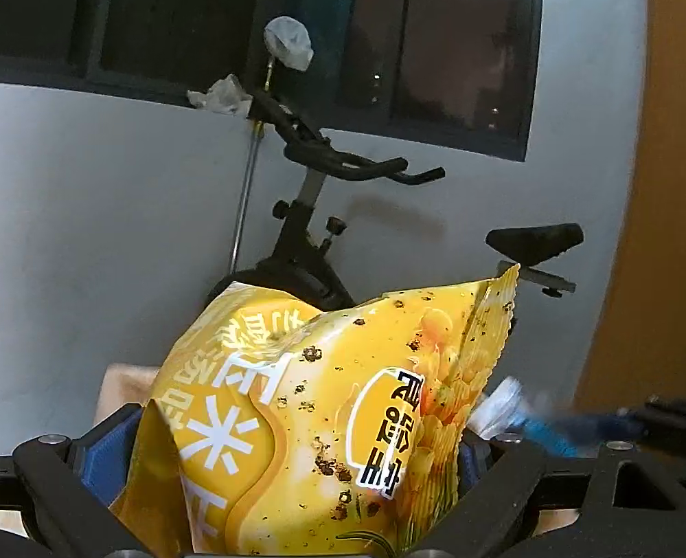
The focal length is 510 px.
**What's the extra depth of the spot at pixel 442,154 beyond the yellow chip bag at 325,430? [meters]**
approx. 1.39m

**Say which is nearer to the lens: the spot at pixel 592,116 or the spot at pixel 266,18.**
the spot at pixel 592,116

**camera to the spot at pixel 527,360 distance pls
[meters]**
approx. 1.42m

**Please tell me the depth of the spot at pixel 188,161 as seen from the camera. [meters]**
approx. 1.48m

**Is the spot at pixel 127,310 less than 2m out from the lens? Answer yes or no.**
yes

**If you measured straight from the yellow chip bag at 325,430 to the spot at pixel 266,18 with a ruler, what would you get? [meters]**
approx. 1.95m

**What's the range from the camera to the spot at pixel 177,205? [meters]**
approx. 1.47m

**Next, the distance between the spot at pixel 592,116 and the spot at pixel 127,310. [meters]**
approx. 1.42m

